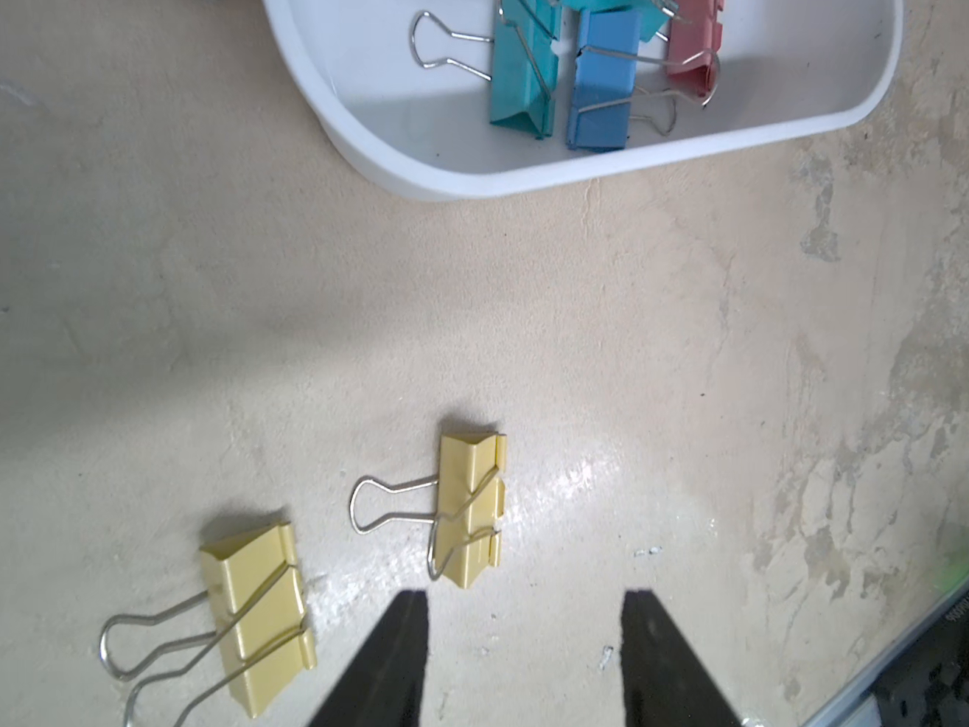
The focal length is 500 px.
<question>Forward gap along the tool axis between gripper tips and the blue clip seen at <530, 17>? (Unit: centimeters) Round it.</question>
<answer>16 cm</answer>
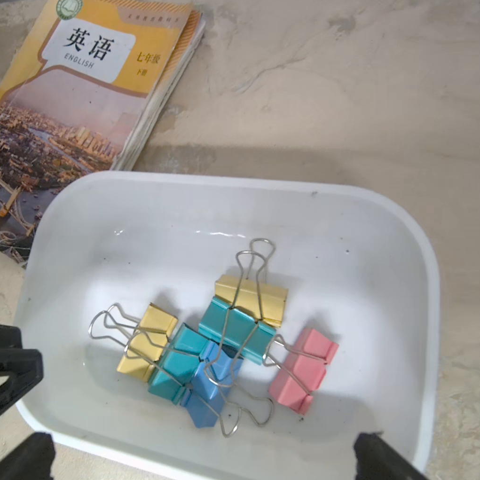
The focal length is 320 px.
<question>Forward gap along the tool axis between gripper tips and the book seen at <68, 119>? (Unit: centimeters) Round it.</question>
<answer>27 cm</answer>
